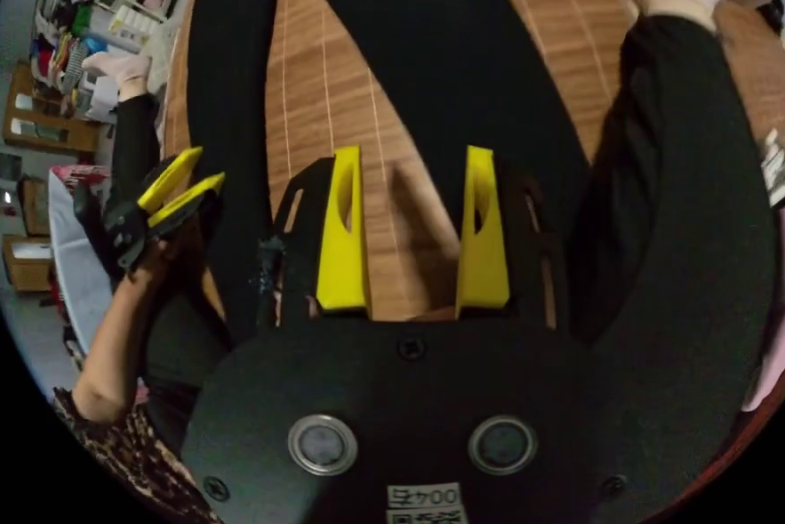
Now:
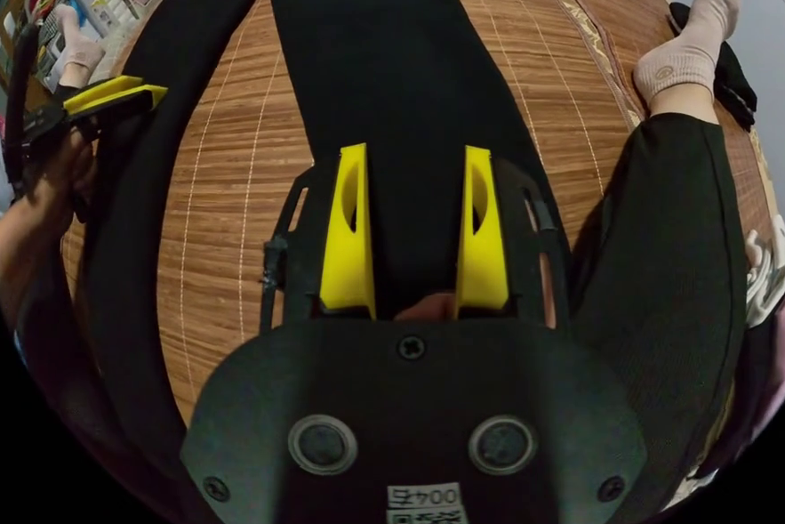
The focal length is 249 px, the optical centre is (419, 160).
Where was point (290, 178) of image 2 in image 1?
[357, 86]
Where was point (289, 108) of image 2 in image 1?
[344, 41]
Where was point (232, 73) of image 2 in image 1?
[289, 27]
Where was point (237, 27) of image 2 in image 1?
out of view
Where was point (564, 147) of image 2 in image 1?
[561, 31]
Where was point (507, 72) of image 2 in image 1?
out of view
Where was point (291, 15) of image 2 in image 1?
out of view
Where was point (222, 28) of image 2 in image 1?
out of view
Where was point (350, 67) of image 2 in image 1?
out of view
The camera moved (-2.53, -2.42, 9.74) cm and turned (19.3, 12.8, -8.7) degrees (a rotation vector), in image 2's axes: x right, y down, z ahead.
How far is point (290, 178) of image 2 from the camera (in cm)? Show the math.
Match in image 1: (357, 86)
Lens distortion: too large to triangulate
Depth ≈ 21.6 cm
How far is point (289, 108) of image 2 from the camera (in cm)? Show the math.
Match in image 1: (344, 41)
Lens distortion: too large to triangulate
Depth ≈ 24.5 cm
